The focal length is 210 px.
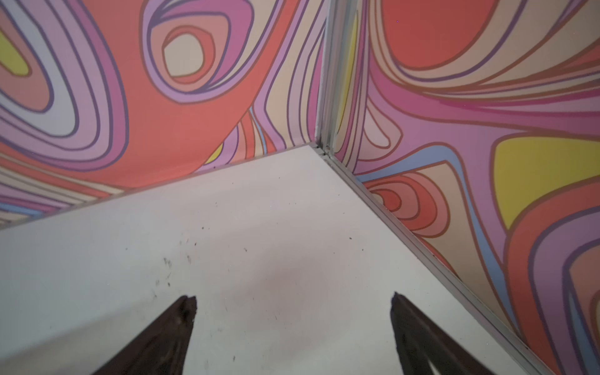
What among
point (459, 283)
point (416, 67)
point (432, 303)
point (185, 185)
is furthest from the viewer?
point (185, 185)

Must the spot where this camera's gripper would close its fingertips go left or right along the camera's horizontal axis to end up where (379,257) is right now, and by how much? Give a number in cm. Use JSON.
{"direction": "right", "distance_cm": 12.4}

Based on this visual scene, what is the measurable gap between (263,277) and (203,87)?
0.998 feet

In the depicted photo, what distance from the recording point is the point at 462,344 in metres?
0.213

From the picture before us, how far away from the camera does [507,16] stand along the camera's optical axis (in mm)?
192

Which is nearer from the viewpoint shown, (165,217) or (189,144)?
(165,217)

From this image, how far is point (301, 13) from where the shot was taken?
1.158 ft

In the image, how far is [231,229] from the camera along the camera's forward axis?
12.39 inches

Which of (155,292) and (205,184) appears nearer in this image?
(155,292)

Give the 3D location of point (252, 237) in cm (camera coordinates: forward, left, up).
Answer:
(30.4, 5.2, -6.9)

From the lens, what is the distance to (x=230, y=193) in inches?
14.43

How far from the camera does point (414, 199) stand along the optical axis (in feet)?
1.122

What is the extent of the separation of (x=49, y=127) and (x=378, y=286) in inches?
19.63

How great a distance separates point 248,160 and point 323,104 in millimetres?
200

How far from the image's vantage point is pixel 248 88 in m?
0.389

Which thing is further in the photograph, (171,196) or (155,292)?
(171,196)

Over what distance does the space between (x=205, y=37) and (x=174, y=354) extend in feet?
1.230

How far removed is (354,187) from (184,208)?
319 mm

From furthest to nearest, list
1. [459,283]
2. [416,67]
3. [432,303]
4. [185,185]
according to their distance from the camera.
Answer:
[185,185] → [459,283] → [416,67] → [432,303]

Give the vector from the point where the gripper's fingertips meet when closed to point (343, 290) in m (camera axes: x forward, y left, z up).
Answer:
(0.158, -0.067, -0.066)

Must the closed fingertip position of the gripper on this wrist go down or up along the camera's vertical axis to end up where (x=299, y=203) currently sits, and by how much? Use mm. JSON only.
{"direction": "up", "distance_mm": 24}

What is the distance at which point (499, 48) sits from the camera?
0.664 ft

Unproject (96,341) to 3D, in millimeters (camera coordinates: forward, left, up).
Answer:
(215, 198, -150)

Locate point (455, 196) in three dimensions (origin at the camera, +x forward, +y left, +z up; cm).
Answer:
(28.0, -22.5, -1.2)

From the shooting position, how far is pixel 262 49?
1.183ft

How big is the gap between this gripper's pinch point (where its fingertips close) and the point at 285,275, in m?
0.179

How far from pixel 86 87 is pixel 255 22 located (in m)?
0.262
